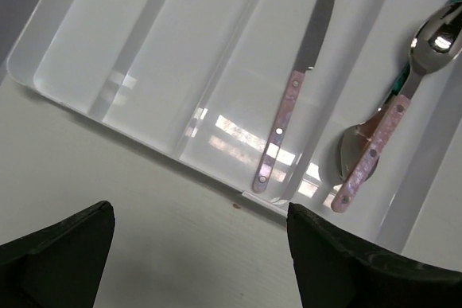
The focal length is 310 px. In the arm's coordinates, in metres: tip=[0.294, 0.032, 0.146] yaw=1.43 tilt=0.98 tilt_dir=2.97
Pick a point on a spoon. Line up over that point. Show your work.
Spoon: at (441, 39)
Spot straight below the gripper: (199, 206)
Error right in the image ≈ 0.204 m
Error up in the image ≈ 0.142 m
Image right, in the arm's axes = (cos(yaw), sin(yaw)) = (cos(1.43), sin(1.43)) = (0.140, 0.990)
Image up, in the arm's axes = (-sin(yaw), cos(yaw)) = (-0.990, 0.140)
Move = error right × image right + error up × image up = 0.204 × (0.140, 0.990) + 0.142 × (-0.990, 0.140) = (-0.112, 0.222) m
New position = tip + move = (0.294, 0.032) + (-0.112, 0.222) = (0.182, 0.254) m
Distance to move = √((-0.112)² + 0.222²) = 0.249 m
Lined up before the move (within 0.02 m)? 0.249 ≥ 0.02, so no
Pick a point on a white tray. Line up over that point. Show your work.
White tray: at (180, 64)
Spot straight below the gripper: (199, 206)
Error right in the image ≈ -0.019 m
Error up in the image ≈ 0.133 m
Image right, in the arm's axes = (cos(yaw), sin(yaw)) = (cos(1.43), sin(1.43)) = (0.140, 0.990)
Image up, in the arm's axes = (-sin(yaw), cos(yaw)) = (-0.990, 0.140)
Move = error right × image right + error up × image up = -0.019 × (0.140, 0.990) + 0.133 × (-0.990, 0.140) = (-0.134, 0.000) m
New position = tip + move = (0.294, 0.032) + (-0.134, 0.000) = (0.160, 0.032) m
Distance to move = √((-0.134)² + 0.000²) = 0.134 m
Lined up before the move (within 0.02 m)? 0.134 ≥ 0.02, so no
